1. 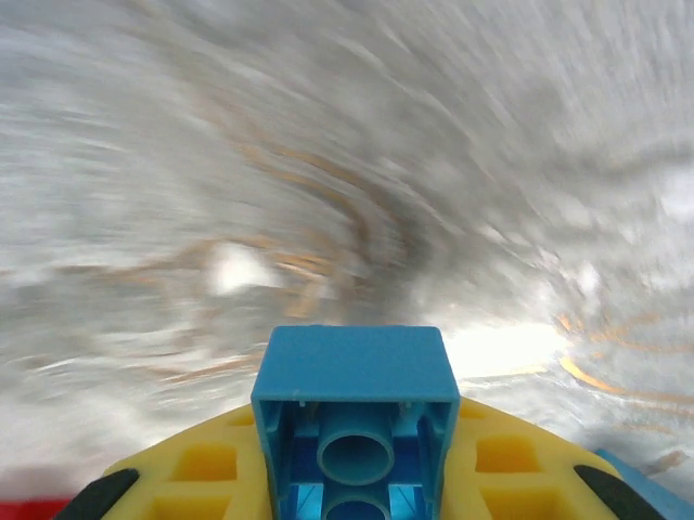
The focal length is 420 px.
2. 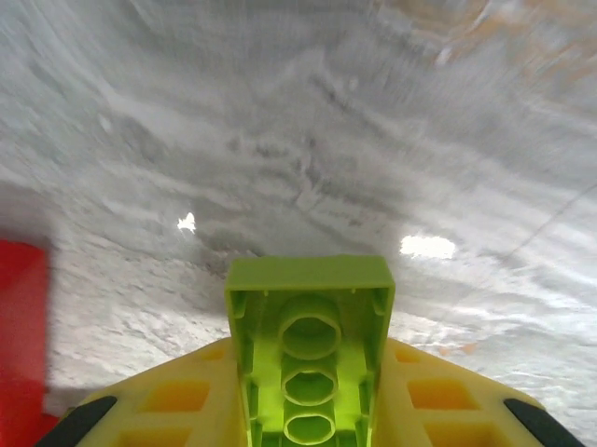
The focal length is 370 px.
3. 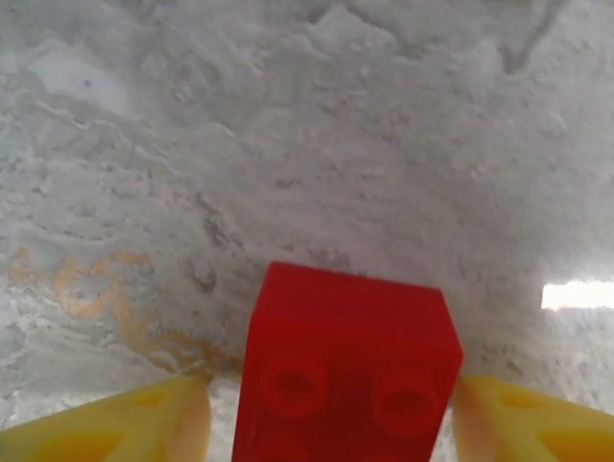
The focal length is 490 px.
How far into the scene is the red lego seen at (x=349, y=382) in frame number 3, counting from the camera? Looking through the camera, the red lego seen at (x=349, y=382) in frame number 3 is about 7.3 centimetres away.
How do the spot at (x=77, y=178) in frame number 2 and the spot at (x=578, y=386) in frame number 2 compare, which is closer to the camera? The spot at (x=77, y=178) in frame number 2 and the spot at (x=578, y=386) in frame number 2 differ in depth, and the closer of them is the spot at (x=77, y=178) in frame number 2.
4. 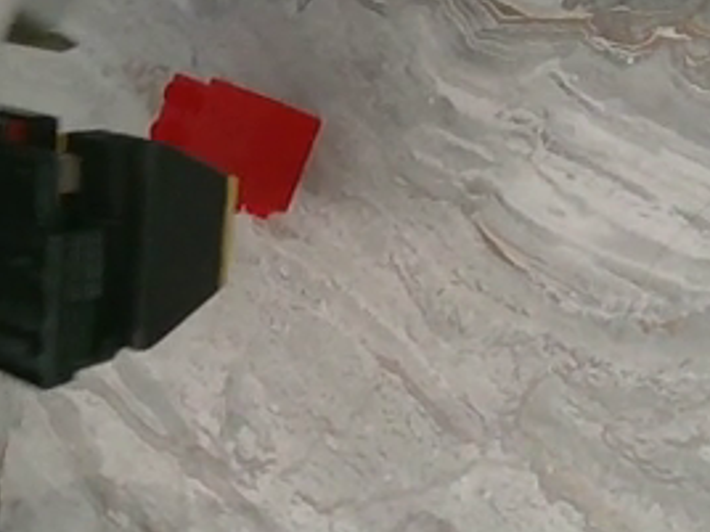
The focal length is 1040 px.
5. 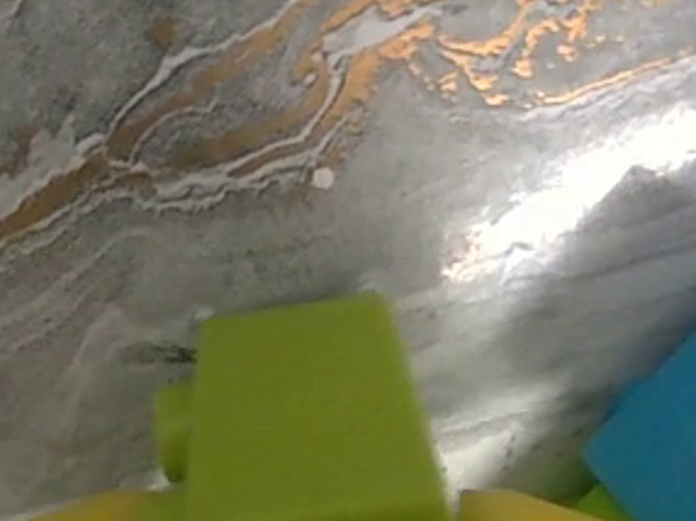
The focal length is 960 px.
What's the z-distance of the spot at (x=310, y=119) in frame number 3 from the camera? The spot at (x=310, y=119) in frame number 3 has a depth from the camera of 7.9 centimetres.
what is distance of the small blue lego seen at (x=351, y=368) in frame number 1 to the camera The small blue lego seen at (x=351, y=368) in frame number 1 sits 6.9 centimetres from the camera.
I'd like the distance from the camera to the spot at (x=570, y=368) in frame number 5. The spot at (x=570, y=368) in frame number 5 sits 11.0 centimetres from the camera.
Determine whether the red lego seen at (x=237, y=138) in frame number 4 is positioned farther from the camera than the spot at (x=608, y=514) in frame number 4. Yep
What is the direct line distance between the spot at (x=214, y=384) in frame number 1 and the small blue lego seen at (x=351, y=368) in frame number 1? Measured in 3D, the distance from the spot at (x=214, y=384) in frame number 1 to the small blue lego seen at (x=351, y=368) in frame number 1 is 9.8 centimetres.
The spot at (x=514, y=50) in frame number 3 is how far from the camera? The spot at (x=514, y=50) in frame number 3 sits 7.2 centimetres from the camera.
